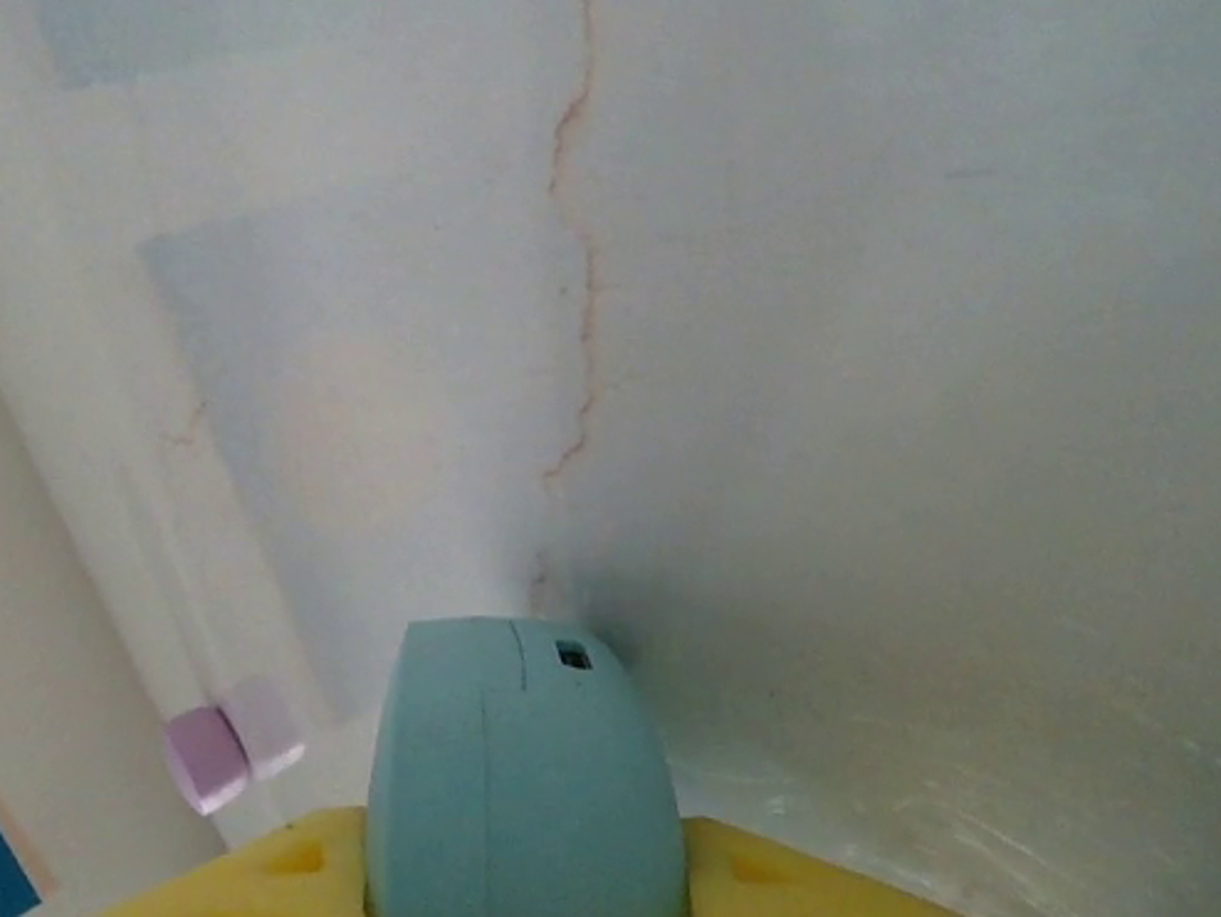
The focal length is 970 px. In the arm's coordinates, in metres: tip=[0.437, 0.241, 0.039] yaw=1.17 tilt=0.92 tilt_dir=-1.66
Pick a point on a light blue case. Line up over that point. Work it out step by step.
Light blue case: pixel (522, 824)
Spot straight below the gripper: (714, 739)
Error right in the picture ≈ 0.003 m
Error up in the picture ≈ 0.018 m, ignoring height (the point only appears below the landing spot because of the viewpoint)
Picture right, in the arm's axes = (cos(yaw), sin(yaw)) = (cos(1.17), sin(1.17)) = (0.390, 0.921)
Picture up, in the arm's axes = (-sin(yaw), cos(yaw)) = (-0.921, 0.390)
Move = error right · picture right + error up · picture up = 0.003 · (0.390, 0.921) + 0.018 · (-0.921, 0.390) = (-0.015, 0.010) m
Target = tip + move = (0.437, 0.241) + (-0.015, 0.010) = (0.422, 0.251) m
Length of the move = √((-0.015)² + 0.010²) = 0.018 m
Lined up to begin with (within 0.02 m)? 0.018 < 0.02, so yes
